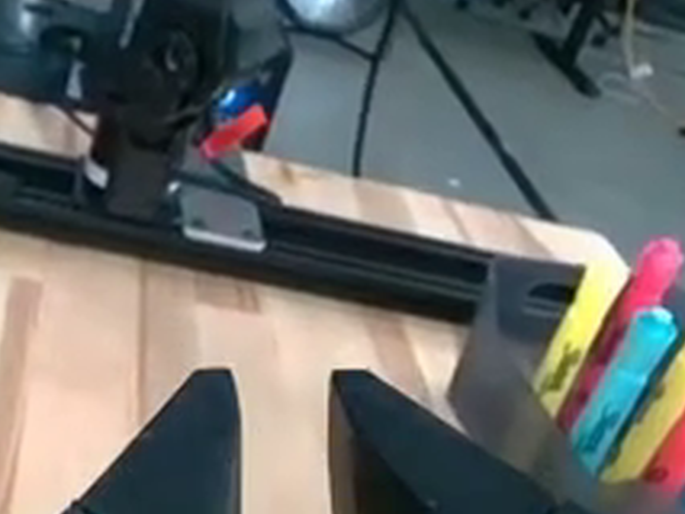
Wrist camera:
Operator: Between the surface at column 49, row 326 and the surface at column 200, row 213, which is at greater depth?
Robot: surface at column 200, row 213
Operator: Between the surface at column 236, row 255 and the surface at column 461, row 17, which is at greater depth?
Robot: surface at column 461, row 17
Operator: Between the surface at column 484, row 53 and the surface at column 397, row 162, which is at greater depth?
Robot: surface at column 484, row 53
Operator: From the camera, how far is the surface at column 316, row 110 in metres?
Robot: 3.36
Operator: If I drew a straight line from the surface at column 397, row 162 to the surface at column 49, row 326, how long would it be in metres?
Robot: 2.72
